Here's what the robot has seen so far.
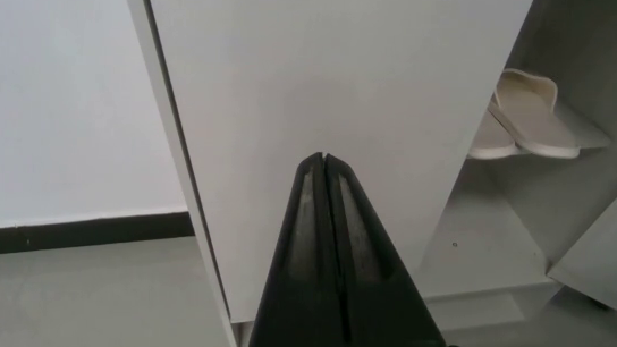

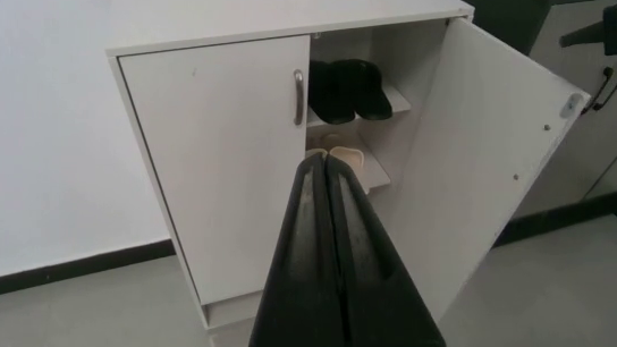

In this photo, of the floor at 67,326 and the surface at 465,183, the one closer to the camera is the surface at 465,183.
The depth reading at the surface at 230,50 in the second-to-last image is 225 mm.
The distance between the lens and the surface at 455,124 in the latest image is 671 mm.
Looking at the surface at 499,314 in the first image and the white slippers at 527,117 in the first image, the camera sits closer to the white slippers at 527,117 in the first image.
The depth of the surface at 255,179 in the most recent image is 657 mm.
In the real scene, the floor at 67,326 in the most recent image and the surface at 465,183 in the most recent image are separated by 1078 mm, point to point.
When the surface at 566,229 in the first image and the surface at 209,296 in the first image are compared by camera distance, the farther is the surface at 209,296 in the first image.
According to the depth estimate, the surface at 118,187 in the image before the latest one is 677 mm from the camera.
